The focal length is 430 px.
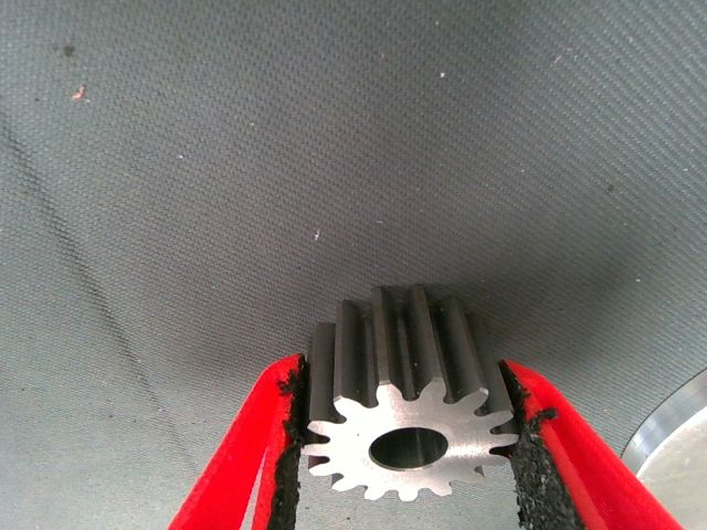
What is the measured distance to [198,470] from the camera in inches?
5.07

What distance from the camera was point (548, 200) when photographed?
0.254 feet

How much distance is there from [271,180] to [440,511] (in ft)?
0.438

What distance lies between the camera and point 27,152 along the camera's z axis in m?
0.069

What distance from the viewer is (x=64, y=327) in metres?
0.092

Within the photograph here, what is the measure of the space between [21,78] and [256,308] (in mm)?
54

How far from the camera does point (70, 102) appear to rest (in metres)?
0.064

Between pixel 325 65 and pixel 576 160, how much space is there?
0.147 ft

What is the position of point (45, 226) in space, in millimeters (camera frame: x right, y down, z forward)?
(-57, -8, 77)

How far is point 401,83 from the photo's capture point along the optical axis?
0.212 ft

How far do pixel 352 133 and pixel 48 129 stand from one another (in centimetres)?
4.8

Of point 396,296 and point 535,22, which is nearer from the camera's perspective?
point 535,22

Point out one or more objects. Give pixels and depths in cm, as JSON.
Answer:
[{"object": "gear", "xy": [402, 425], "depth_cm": 7.6}]

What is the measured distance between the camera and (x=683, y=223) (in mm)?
82

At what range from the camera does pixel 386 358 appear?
0.075m

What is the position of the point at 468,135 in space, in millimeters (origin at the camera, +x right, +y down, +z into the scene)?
(18, -22, 70)

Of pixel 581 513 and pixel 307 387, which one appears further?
pixel 307 387
